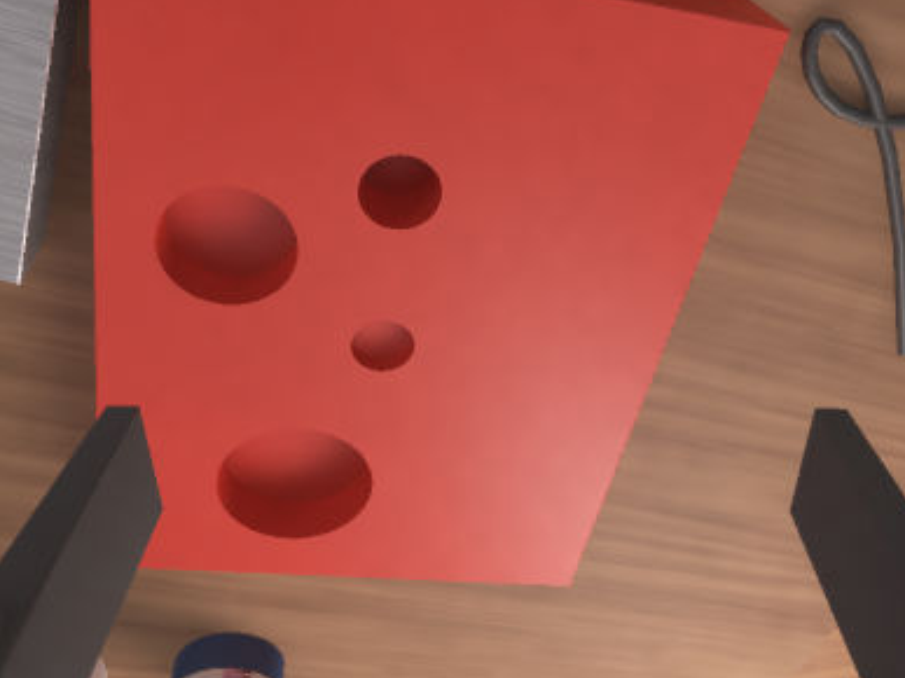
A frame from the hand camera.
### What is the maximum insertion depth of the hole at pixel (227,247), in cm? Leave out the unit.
1.3

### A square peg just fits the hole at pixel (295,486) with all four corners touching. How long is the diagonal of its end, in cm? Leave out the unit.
4.5

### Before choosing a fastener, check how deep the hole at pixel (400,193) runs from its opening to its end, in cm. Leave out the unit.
2.0

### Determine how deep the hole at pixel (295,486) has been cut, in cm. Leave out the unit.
1.5

